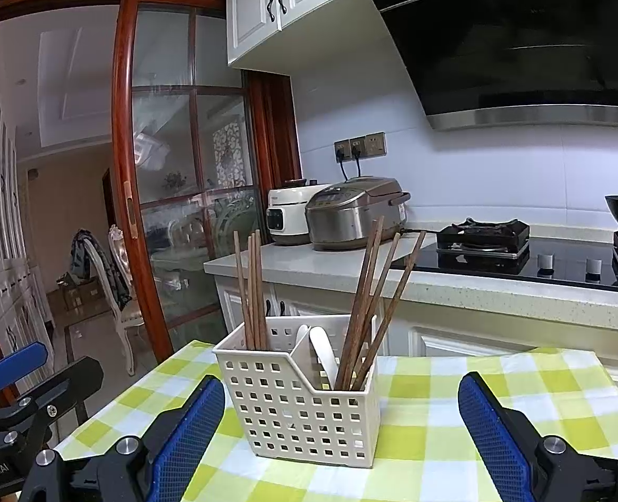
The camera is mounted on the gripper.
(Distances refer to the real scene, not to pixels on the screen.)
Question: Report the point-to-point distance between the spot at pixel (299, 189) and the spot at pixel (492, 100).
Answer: Estimated: 749 millimetres.

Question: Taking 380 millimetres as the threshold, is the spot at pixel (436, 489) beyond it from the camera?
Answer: Nope.

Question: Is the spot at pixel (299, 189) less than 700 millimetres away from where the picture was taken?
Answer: Nope.

